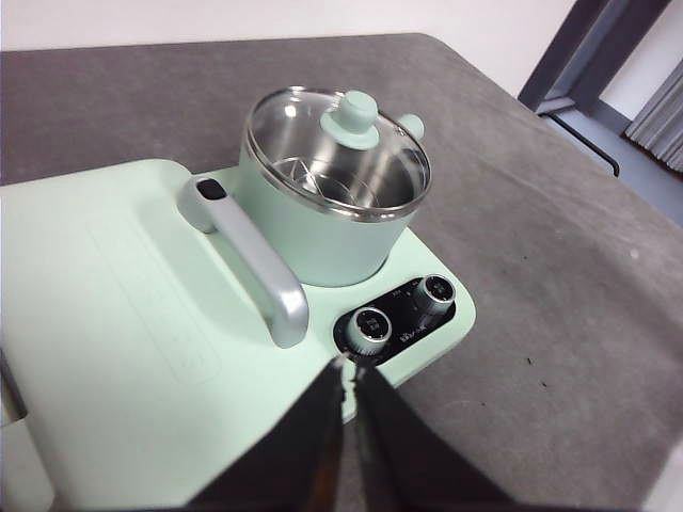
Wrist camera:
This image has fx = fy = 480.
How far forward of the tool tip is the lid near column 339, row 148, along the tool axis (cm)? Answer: 30.9
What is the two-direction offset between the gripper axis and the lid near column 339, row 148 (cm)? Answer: 0.9 to the left, 1.3 up
